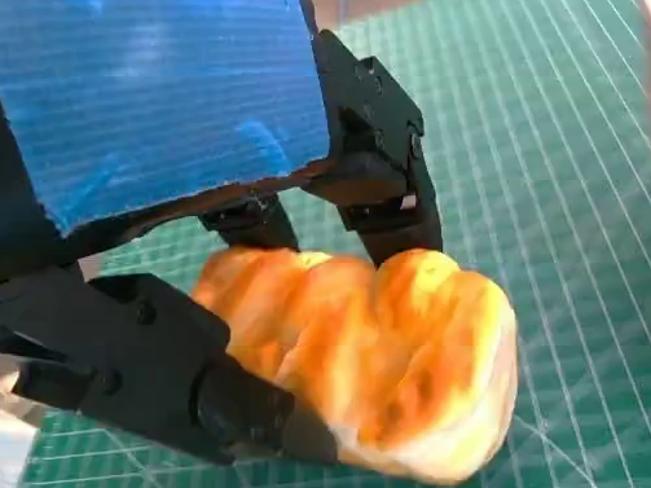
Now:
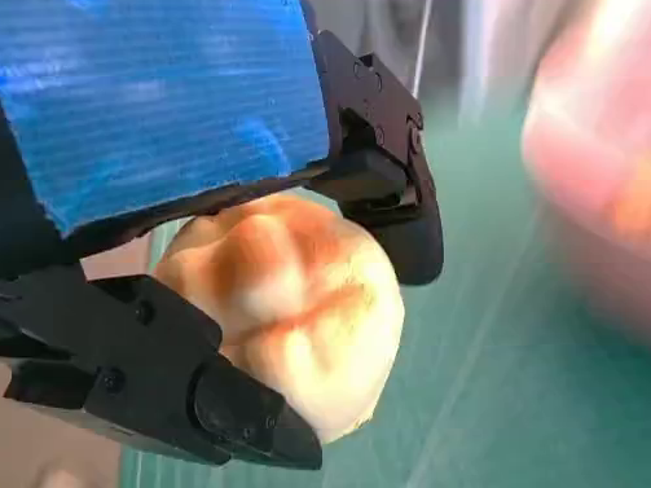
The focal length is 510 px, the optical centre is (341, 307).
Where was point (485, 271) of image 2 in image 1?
[602, 198]
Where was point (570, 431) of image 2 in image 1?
out of view
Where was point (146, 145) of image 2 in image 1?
on the gripper
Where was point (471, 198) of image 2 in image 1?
[602, 69]
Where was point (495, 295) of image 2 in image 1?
[610, 244]
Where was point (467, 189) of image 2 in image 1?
[599, 54]
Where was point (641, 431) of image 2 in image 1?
out of view
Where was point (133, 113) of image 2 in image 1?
on the gripper
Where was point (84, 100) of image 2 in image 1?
on the gripper
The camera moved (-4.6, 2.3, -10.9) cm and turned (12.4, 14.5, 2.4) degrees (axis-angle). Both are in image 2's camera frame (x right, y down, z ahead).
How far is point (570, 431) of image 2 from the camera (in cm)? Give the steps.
In image 1: out of view, so can't triangulate
Depth ~ 23.8 cm
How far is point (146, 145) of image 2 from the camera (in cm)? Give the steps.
In image 1: it moves with the camera, so can't triangulate
Depth ~ 5.9 cm
